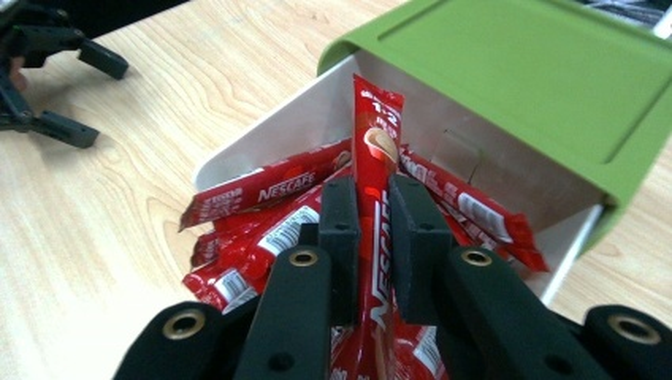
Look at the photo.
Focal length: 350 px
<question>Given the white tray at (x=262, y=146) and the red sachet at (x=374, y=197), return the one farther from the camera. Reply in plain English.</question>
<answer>Farther: the white tray</answer>
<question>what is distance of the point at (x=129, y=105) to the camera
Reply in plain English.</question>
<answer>I'd say 33.2 cm.</answer>
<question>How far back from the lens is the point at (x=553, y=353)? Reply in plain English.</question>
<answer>Close to 4.7 cm.</answer>
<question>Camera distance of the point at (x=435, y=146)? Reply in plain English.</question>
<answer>Around 21.5 cm.</answer>
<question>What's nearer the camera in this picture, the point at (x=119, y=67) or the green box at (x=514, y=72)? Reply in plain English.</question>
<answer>Looks like the green box at (x=514, y=72).</answer>
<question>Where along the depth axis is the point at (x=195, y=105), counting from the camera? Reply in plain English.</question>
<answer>The depth is 33.2 cm.</answer>
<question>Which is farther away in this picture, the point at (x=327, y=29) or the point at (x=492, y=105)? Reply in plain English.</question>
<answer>I'd go with the point at (x=327, y=29).</answer>
